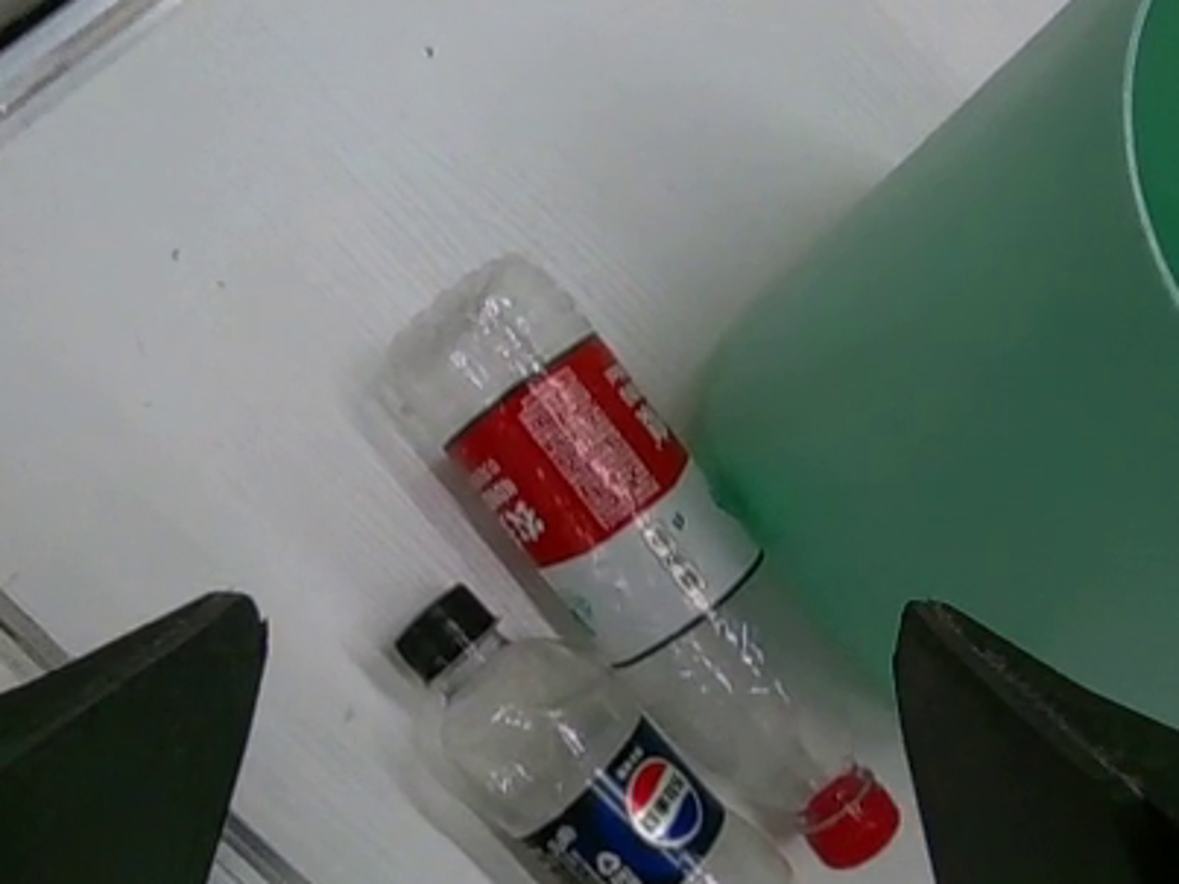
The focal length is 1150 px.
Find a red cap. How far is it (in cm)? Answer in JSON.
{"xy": [852, 818], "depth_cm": 38.0}
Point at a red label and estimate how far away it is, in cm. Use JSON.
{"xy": [571, 452], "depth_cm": 35.2}
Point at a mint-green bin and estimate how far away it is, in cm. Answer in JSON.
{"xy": [1171, 379], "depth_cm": 17.6}
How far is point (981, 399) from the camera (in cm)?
22.8
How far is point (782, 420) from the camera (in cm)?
32.8
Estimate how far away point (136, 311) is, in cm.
37.8
